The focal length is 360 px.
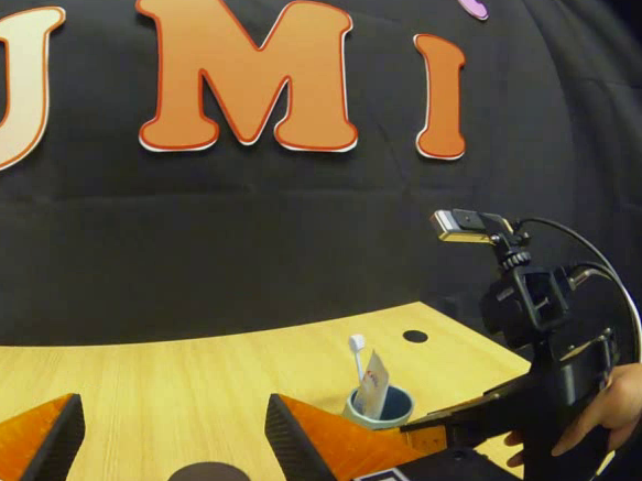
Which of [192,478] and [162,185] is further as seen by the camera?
[162,185]

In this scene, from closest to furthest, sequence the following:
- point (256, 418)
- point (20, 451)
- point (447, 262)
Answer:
point (20, 451) → point (256, 418) → point (447, 262)

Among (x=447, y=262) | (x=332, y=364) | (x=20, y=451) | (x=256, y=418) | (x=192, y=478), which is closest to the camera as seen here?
(x=20, y=451)

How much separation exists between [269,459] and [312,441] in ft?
1.19

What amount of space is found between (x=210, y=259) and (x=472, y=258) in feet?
2.35

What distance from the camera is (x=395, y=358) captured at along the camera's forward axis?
2.189 feet

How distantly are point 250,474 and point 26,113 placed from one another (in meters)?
0.66

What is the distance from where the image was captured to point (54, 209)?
42.6 centimetres

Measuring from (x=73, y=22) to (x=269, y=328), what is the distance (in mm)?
744

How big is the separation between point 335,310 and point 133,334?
42.5cm

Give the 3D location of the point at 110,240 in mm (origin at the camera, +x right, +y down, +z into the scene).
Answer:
(-332, -1, 489)

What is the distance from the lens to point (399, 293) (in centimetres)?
84.0

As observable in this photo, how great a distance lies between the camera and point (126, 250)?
0.51m

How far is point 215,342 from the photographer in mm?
638

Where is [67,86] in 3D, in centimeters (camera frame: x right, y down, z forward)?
(-35.3, -27.9, 38.3)

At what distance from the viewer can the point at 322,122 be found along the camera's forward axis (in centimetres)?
59.7

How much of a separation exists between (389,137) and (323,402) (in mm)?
553

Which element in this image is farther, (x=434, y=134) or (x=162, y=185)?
(x=434, y=134)

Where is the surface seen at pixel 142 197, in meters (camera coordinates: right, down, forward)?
(-0.275, -0.079, 0.495)

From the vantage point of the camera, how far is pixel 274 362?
1.990 ft

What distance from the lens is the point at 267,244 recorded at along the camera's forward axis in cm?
62.8

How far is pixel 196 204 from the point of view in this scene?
54.2 centimetres

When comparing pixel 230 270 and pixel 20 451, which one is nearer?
pixel 20 451
